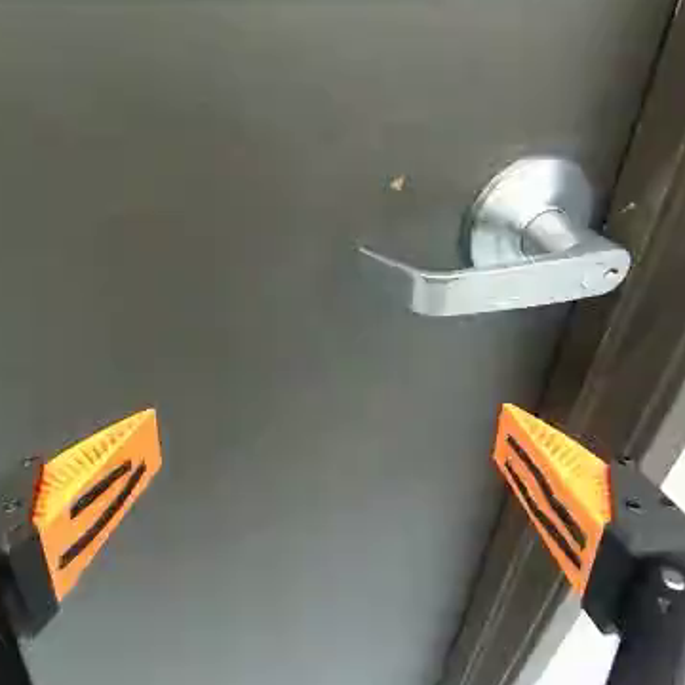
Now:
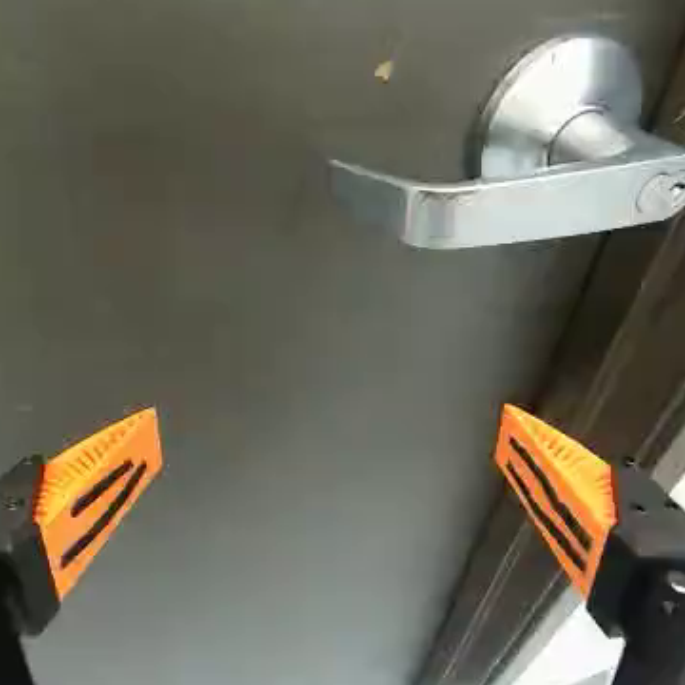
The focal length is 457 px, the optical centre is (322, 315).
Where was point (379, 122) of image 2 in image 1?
[393, 218]
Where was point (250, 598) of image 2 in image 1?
[270, 616]
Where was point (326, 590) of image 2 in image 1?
[339, 613]
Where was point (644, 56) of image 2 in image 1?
[591, 171]
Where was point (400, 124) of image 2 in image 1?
[408, 219]
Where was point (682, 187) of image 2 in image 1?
[614, 271]
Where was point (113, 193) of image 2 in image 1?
[197, 270]
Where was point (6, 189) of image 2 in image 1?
[124, 269]
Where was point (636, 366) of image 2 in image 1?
[604, 405]
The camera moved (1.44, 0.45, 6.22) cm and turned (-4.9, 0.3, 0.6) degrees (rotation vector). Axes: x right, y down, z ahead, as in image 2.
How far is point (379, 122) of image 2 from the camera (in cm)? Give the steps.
Same point in image 1: (393, 218)
Lens distortion: small
Without the rotation = (393, 218) rotated by (4.9, -0.3, -0.6) degrees = (391, 176)
Parallax in y = 176 - 122 = 54 px
Pixels from centre = 176 - 315 = -139 px
Depth = (focal length · move down - pixels from centre · move ahead) / parallax = (457 · 0.45 - (-139) · 6.22) / 54 = (205.65 - (-864.58)) / 54 = 1070.23 / 54 = 19.8 cm
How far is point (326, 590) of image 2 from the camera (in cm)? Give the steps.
Same point in image 1: (339, 613)
Lens distortion: small
Without the rotation = (339, 613) rotated by (4.9, -0.3, -0.6) degrees = (339, 560)
Parallax in y = 560 - 590 = -30 px
Pixels from centre = 560 - 315 = 245 px
Depth = (focal length · move down - pixels from centre · move ahead) / parallax = (457 · 0.45 - 245 · 6.22) / (-30) = (205.65 - 1523.9) / (-30) = -1318.25 / (-30) = 43.9 cm
